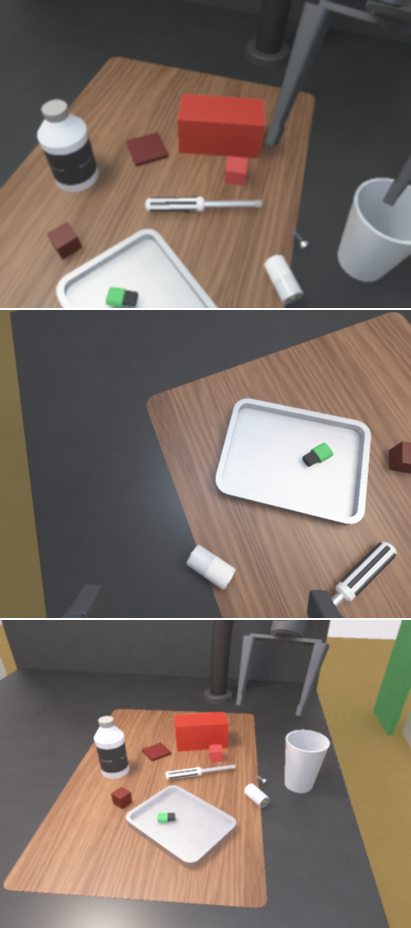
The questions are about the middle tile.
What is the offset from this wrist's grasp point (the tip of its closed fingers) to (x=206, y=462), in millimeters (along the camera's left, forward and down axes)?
(-2, 234, -68)

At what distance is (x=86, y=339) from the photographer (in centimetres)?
44.7

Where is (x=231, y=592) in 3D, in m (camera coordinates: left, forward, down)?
(-0.030, 0.319, 0.146)

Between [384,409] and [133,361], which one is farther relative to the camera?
[133,361]

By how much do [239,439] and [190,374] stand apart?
0.13m

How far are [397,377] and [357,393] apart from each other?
0.07 m

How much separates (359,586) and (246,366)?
1.040 ft

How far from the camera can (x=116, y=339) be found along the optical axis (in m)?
0.45

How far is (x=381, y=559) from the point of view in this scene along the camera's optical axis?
30.6cm

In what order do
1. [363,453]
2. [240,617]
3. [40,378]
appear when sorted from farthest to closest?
[40,378] → [363,453] → [240,617]

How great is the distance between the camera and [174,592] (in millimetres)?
322

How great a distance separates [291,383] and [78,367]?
0.32 m

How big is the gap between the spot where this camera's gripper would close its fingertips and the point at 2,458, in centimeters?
153.4

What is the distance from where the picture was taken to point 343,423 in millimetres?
366

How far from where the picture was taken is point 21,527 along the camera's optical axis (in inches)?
48.09

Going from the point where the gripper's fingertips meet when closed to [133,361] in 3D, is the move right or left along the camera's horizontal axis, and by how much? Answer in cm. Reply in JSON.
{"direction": "left", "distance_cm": 10.9}

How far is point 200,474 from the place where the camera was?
36.6 cm

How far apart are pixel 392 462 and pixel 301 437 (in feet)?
0.38

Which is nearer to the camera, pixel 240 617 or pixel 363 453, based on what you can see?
pixel 240 617

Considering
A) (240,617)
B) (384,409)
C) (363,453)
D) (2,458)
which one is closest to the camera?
(240,617)

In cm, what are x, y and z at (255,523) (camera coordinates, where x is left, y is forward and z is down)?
(-6.0, 34.3, 7.2)

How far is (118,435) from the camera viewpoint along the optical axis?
0.39 meters

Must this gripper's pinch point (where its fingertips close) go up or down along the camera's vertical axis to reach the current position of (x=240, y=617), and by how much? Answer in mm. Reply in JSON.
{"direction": "down", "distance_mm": 103}

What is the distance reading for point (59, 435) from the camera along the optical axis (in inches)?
15.49

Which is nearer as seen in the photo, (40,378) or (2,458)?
(40,378)

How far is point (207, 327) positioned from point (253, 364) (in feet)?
0.33

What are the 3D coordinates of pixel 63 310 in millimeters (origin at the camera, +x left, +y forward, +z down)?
(236, 469, -256)
